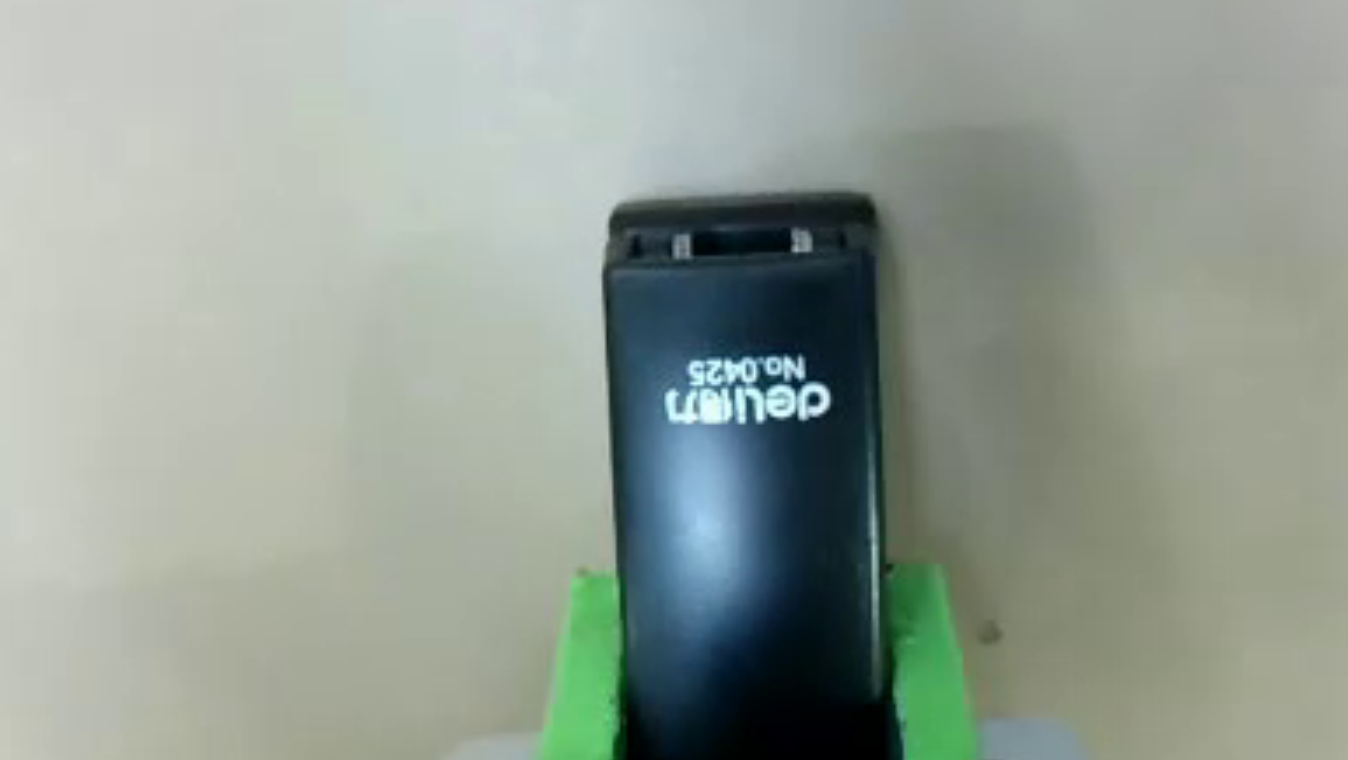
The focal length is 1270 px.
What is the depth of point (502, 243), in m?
0.161
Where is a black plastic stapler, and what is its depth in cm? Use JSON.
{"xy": [751, 527], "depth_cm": 12.3}
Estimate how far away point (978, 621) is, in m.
0.170
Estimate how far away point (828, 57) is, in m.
0.152
